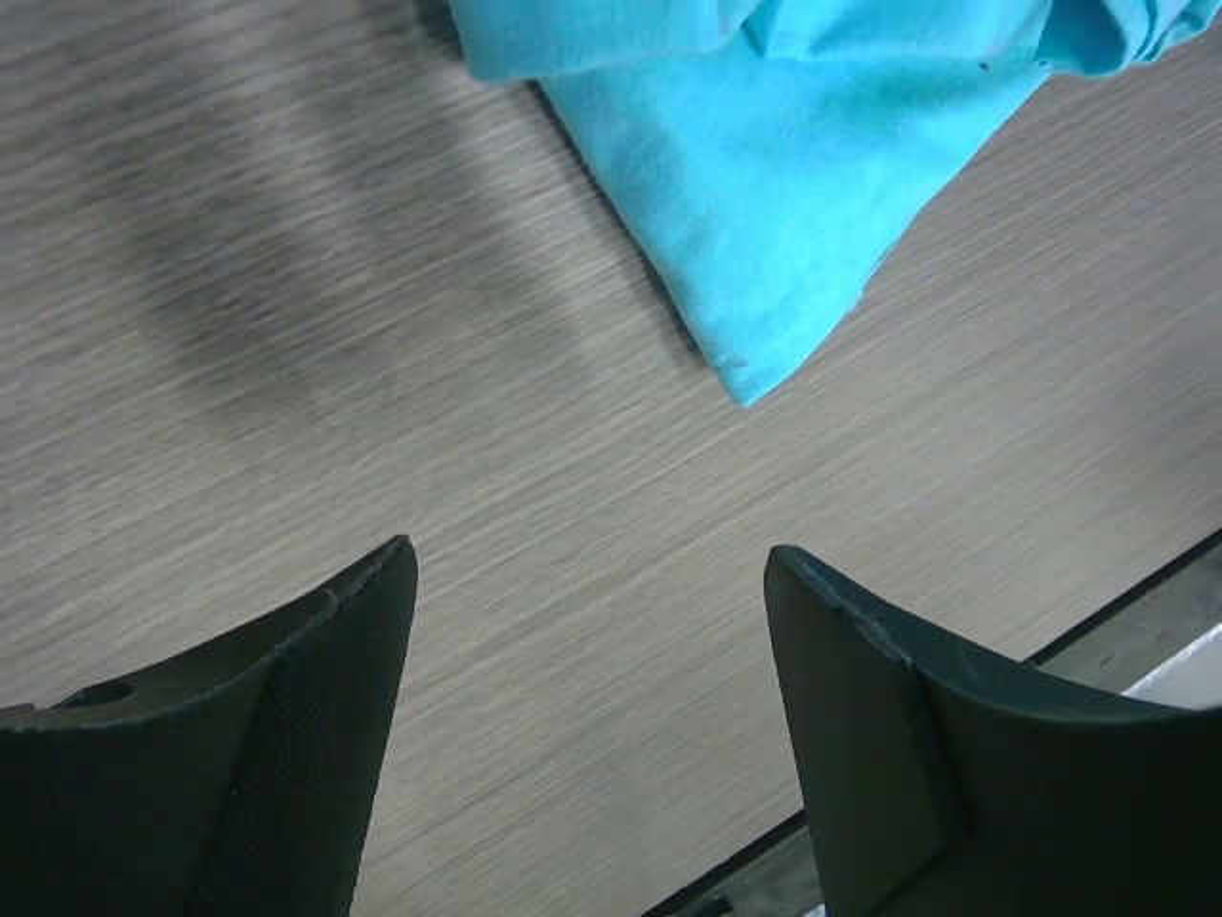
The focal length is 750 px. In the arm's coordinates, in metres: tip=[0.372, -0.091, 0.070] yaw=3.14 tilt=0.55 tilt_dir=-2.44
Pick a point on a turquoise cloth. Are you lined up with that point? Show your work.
Turquoise cloth: at (766, 142)
Going straight down, the gripper lands at: (503, 431)
Error right in the picture ≈ 0.055 m
Error up in the picture ≈ 0.070 m
Picture right, in the arm's axes = (cos(yaw), sin(yaw)) = (cos(3.14), sin(3.14)) = (-1.000, 0.002)
Picture up, in the arm's axes = (-sin(yaw), cos(yaw)) = (-0.002, -1.000)
Move = error right × picture right + error up × picture up = 0.055 × (-1.000, 0.002) + 0.070 × (-0.002, -1.000) = (-0.055, -0.070) m
Goal = tip + move = (0.372, -0.091) + (-0.055, -0.070) = (0.317, -0.161) m
Length of the move = √((-0.055)² + (-0.070)²) = 0.089 m
Lined up (within 0.02 m)? 0.089 ≥ 0.02, so no
